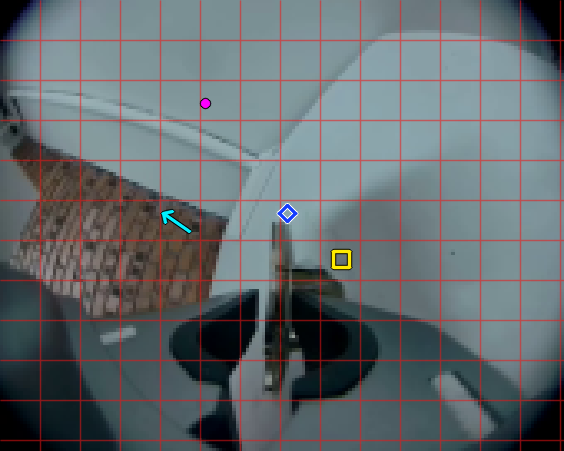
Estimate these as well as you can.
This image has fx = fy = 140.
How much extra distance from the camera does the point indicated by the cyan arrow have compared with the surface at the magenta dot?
11.6 inches.
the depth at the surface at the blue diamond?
7.5 inches.
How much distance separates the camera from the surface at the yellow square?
4.0 inches.
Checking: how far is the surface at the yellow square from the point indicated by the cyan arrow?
28.3 inches.
